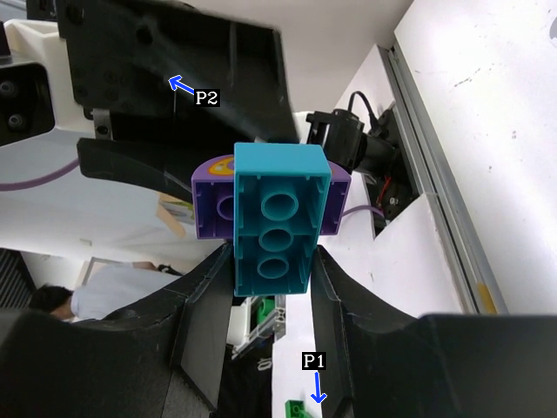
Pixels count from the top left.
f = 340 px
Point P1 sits 23.5 inches from the camera.
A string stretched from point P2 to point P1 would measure 24.0 inches.
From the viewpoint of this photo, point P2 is 6.0 inches away.
